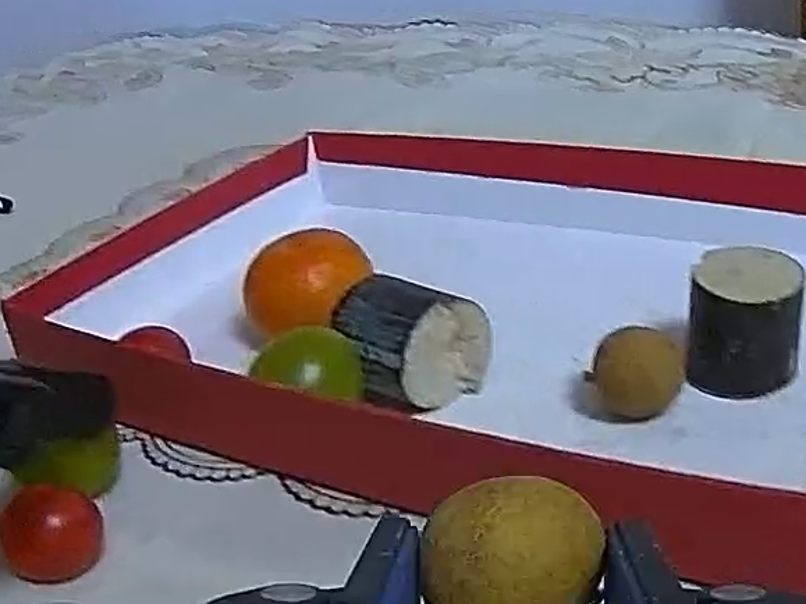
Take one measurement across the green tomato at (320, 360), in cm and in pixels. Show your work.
True size: about 2.8 cm
Opposite edges: (264, 347), (362, 371)
Apparent size = sqrt((362 - 264)^2 + (371 - 347)^2) = 101 px
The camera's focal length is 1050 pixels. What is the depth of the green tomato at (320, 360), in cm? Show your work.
Distance from the camera = focal length * true size / apparent size = 1050 * 2.8 / 101 = 29.1 cm
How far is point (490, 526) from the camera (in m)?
0.129
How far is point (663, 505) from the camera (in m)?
0.223
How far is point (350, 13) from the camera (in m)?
1.141
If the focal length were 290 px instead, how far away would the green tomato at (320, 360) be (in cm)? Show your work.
Distance from the camera = focal length * true size / apparent size = 290 * 2.8 / 101 = 8.0 cm
